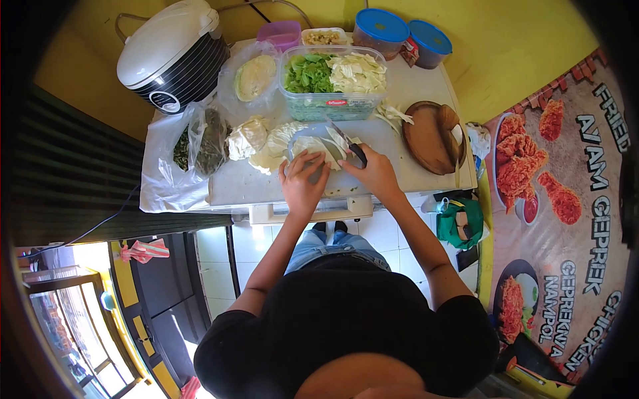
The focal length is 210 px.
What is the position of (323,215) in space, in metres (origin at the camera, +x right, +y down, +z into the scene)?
(-0.001, 0.043, 0.467)

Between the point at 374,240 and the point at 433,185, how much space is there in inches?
38.62

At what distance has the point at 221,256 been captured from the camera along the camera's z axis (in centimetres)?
126.4

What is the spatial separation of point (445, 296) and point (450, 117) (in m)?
0.399

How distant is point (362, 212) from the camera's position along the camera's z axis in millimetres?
458

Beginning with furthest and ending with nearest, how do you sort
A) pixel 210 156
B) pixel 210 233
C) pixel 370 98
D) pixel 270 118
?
pixel 210 233 > pixel 270 118 > pixel 210 156 > pixel 370 98

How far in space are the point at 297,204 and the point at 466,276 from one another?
1699 millimetres

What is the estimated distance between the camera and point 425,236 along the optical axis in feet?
1.209

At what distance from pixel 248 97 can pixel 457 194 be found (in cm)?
144.9

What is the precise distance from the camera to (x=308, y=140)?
0.427 meters

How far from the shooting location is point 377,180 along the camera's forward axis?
0.370m

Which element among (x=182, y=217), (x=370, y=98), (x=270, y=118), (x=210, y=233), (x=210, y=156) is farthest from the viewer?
(x=210, y=233)

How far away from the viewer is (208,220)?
986mm

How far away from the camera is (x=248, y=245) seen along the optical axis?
4.209 feet

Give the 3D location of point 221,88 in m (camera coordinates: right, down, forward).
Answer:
(-0.238, -0.254, 0.386)

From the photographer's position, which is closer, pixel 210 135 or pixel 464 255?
pixel 210 135

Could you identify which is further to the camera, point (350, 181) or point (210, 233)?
point (210, 233)

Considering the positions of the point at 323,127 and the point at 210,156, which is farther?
the point at 323,127

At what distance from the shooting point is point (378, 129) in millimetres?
444

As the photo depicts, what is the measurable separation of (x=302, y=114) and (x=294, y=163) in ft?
0.360

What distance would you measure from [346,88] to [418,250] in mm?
342

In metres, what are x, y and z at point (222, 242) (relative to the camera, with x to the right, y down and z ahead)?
(-0.701, 0.317, 1.278)

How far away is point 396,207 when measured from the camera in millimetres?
369
